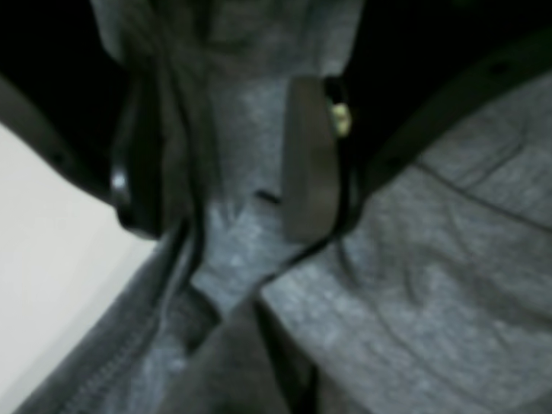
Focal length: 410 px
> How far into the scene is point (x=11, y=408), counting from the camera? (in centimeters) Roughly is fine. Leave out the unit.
11
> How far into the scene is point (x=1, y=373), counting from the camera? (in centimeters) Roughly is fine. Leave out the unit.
11
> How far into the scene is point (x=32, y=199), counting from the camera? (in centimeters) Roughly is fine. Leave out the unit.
12
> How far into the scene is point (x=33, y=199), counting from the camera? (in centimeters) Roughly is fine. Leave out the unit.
12
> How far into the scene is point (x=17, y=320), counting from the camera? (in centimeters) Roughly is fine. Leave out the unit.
11
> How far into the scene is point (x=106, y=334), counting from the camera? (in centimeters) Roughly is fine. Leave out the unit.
11
